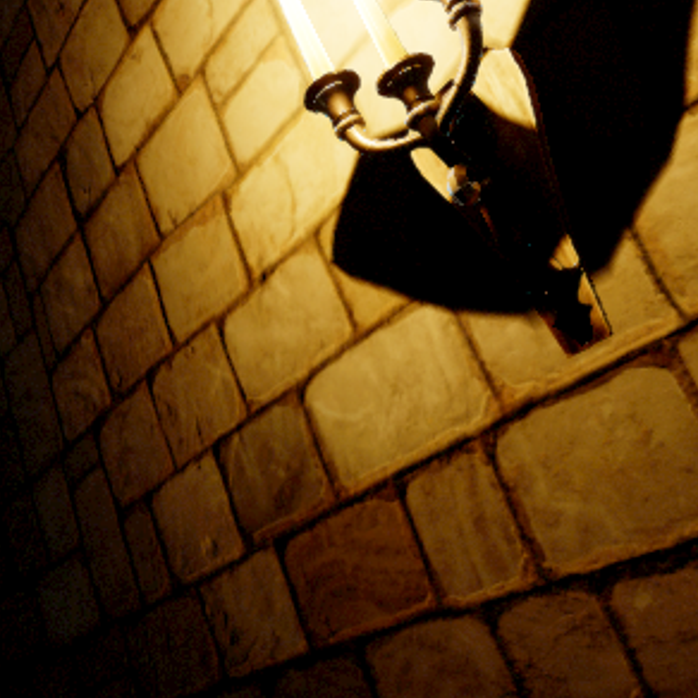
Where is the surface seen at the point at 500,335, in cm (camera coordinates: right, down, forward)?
(32, -3, 161)

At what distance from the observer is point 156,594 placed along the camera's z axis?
257 cm

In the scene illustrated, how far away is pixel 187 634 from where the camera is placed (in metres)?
2.46

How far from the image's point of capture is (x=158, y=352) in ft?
8.15

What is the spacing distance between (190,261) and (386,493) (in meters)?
0.98

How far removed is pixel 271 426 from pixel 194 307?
0.48 m

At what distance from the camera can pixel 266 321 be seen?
2.12m

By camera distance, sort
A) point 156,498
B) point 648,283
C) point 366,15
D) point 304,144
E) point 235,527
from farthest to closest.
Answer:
1. point 156,498
2. point 235,527
3. point 304,144
4. point 366,15
5. point 648,283

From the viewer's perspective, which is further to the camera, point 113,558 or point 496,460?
point 113,558

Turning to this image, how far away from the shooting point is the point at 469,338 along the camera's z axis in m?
1.66

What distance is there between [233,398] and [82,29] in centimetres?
153

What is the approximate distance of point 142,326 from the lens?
8.34 feet

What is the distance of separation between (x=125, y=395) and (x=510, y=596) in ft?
5.03

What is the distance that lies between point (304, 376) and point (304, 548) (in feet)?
1.52

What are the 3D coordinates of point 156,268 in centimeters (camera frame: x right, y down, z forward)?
(-63, -26, 247)

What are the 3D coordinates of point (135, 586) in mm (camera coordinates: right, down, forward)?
(-749, 827, 2666)

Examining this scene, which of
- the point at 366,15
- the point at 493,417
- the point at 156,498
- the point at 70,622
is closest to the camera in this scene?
the point at 366,15

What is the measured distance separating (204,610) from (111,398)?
2.67ft

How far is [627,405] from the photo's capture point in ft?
4.75

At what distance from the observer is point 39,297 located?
10.1ft

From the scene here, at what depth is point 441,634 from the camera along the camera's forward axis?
5.83 feet

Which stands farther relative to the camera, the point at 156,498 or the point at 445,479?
the point at 156,498
